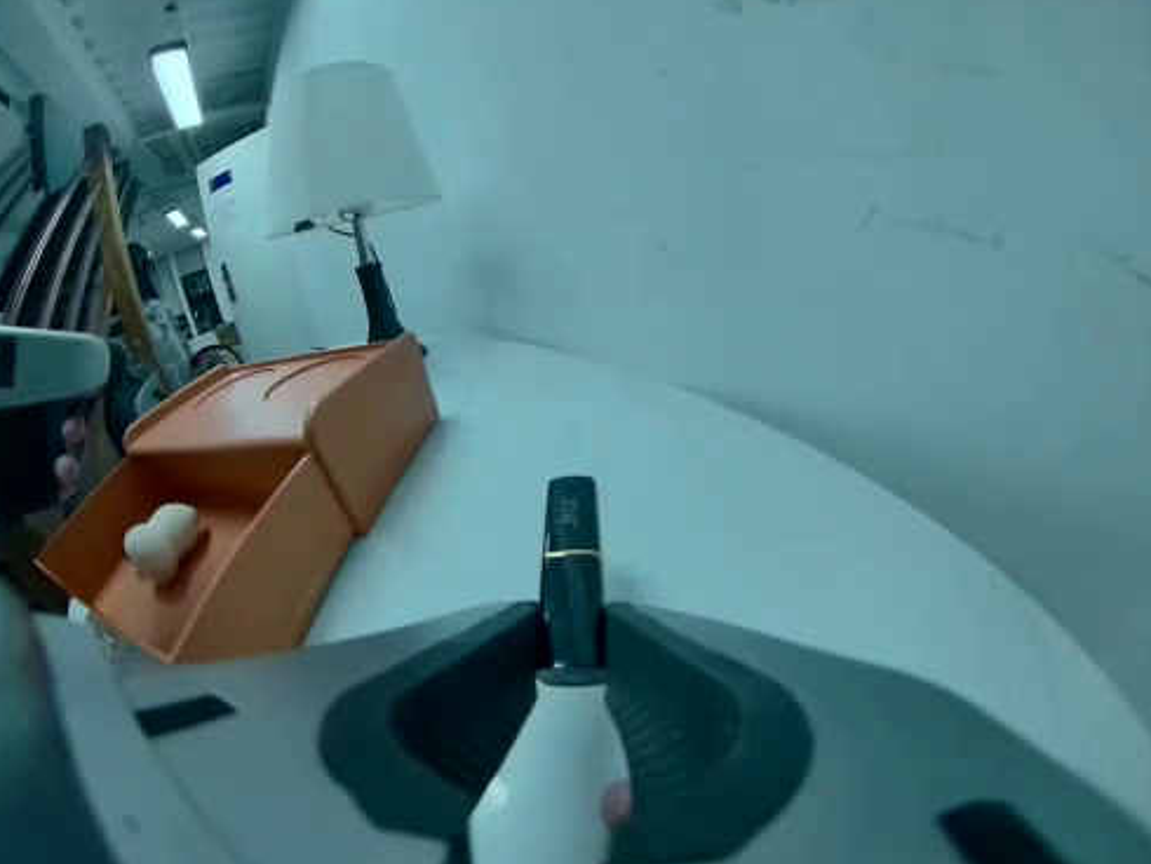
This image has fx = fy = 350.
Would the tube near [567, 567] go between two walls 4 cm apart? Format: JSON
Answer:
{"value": true}
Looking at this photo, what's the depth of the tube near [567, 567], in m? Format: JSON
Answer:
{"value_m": 0.115}
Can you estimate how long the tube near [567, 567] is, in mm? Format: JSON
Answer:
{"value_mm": 71}
